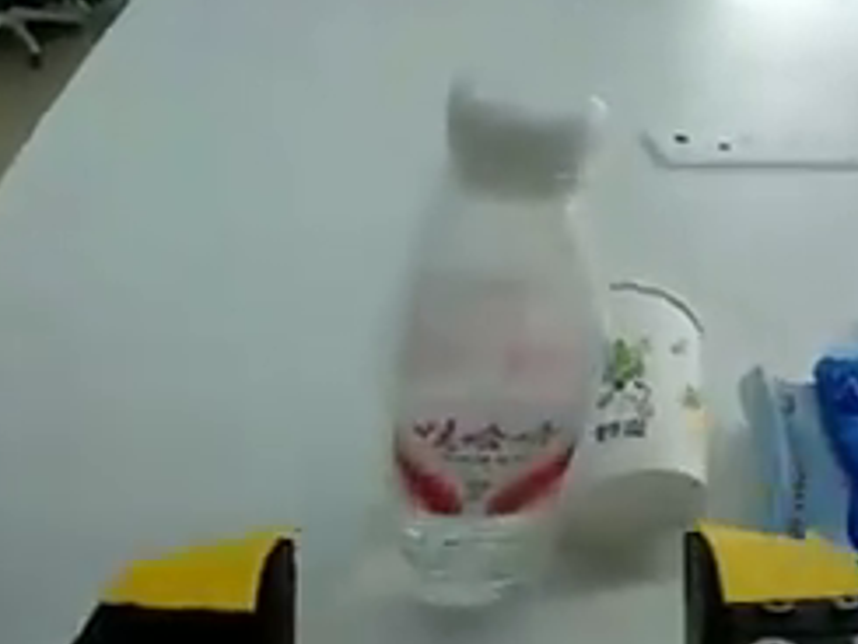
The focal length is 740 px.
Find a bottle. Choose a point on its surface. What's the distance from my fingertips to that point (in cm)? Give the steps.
Where the fingertips would meet: pixel (476, 503), depth ≈ 12.4 cm
Bottle: pixel (506, 295), depth ≈ 15.5 cm
Forward = object depth - fingertip depth = 15.5 - 12.4 = 3.1 cm
Right of the fingertips ≈ 0.6 cm
Down from the fingertips ≈ -3.4 cm
Total distance = √(forward² + right² + down²) = √(3.1² + 0.6² + (-3.4)²) = 4.6 cm
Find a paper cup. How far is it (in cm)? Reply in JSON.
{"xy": [646, 449], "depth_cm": 22.5}
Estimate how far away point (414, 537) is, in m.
0.20
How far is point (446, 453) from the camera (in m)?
0.17
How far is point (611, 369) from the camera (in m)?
0.25
